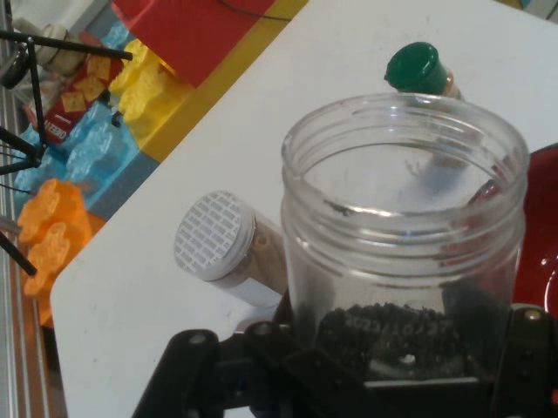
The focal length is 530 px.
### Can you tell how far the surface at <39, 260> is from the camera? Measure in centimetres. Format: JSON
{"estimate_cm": 88.2}

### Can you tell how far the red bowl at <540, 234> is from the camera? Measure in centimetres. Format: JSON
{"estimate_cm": 32.7}

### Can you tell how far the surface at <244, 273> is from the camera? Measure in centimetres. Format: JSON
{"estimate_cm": 36.7}

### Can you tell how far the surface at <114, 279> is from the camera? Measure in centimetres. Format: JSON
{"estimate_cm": 62.6}

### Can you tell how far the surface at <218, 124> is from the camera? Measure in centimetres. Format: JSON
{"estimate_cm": 64.4}

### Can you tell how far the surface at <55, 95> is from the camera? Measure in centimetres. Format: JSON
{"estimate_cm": 103.4}

